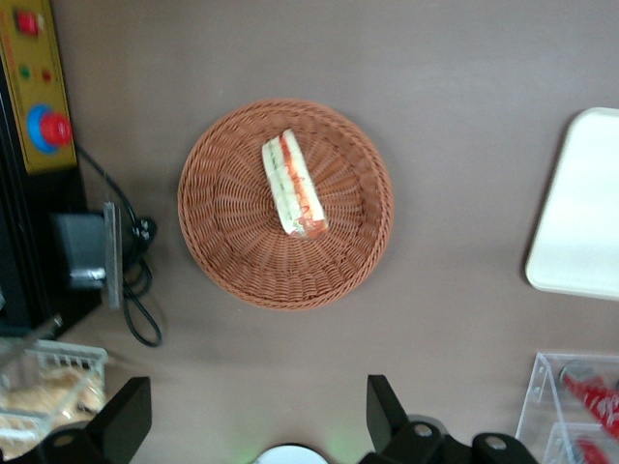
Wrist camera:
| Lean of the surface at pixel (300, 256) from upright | 86 deg |
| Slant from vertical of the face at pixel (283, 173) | 46 deg |
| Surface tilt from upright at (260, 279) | 52 deg |
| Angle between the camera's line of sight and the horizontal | 74 deg |
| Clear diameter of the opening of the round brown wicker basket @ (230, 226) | 0.27 meters |
